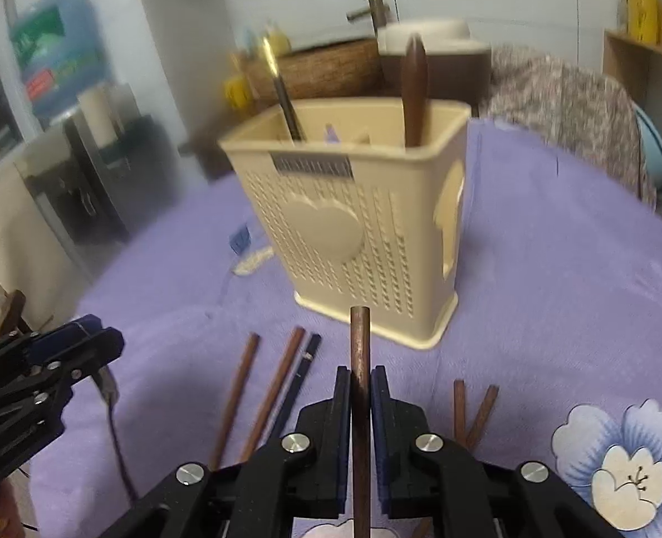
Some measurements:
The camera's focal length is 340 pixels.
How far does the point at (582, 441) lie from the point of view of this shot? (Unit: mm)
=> 152 mm
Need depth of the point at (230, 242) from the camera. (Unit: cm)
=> 39.2 cm
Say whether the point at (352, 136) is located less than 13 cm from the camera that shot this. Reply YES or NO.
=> NO
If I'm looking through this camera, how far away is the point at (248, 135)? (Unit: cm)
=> 21.8 cm
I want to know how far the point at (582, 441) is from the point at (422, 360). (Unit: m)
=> 0.129 m
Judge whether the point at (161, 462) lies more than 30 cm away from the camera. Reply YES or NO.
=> NO
